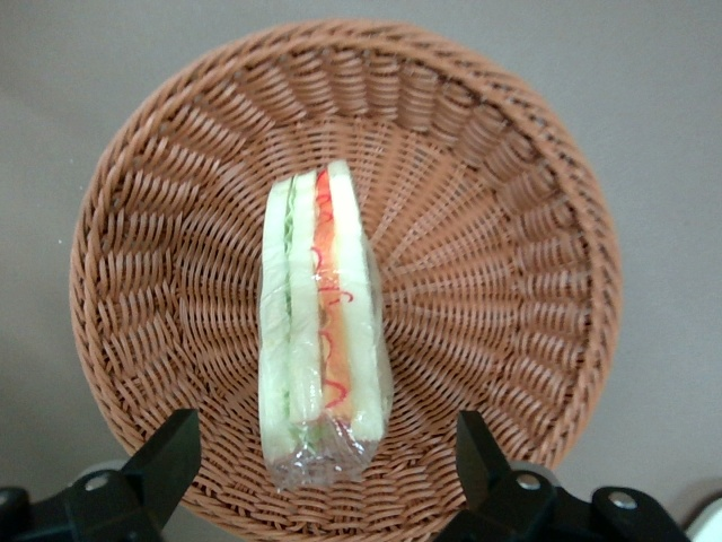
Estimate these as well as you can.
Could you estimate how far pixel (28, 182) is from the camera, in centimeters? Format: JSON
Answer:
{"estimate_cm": 28.0}
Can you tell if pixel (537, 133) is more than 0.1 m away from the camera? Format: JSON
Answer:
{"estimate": true}
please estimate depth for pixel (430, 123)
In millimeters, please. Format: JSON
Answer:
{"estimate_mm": 249}
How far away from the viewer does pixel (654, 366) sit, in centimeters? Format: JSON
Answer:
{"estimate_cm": 29.0}
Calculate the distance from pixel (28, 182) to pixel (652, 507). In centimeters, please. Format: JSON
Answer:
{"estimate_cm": 35.2}
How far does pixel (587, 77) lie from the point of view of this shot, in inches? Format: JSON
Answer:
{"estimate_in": 10.4}
